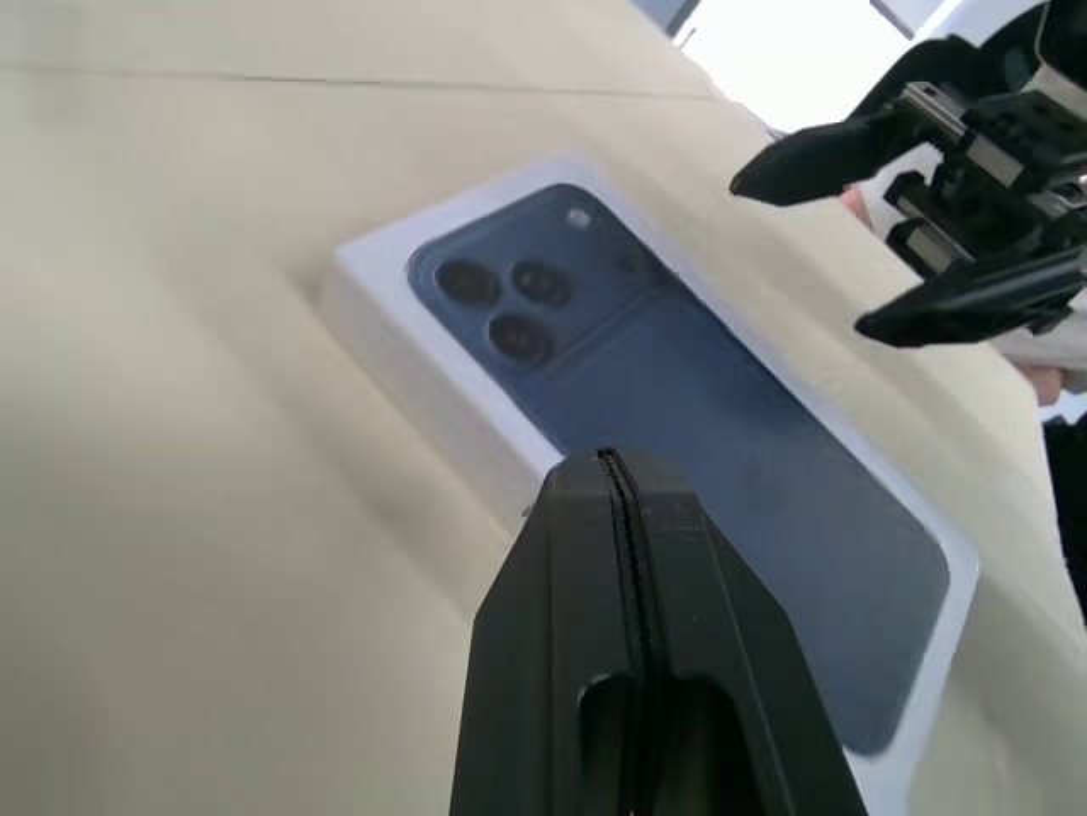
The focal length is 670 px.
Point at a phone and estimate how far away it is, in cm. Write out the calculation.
Location: (586, 330)
Opposite edges: (479, 219), (917, 670)
Size in pixels = √((917 - 479)² + (670 - 219)²) = 629 px
Real size ≈ 16.7 cm
Distance = focal length · real size / size in pixels = 670 · 16.7 / 629 = 17.8 cm
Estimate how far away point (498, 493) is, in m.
0.161
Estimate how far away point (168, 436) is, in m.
0.135
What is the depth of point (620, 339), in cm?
18.2
